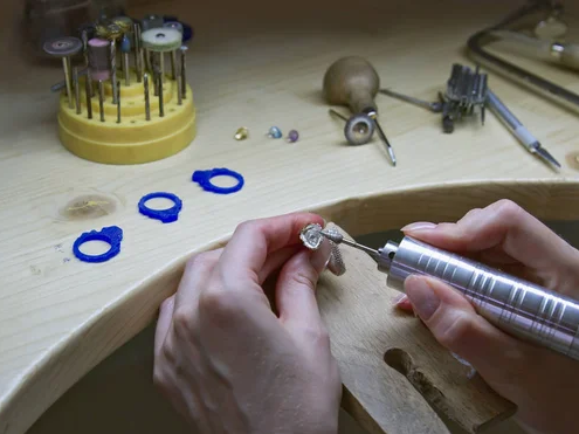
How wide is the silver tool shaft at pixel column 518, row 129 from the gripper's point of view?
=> 0.008 metres
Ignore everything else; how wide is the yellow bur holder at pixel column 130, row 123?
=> 0.073 metres
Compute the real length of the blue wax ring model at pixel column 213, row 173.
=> 0.026 metres
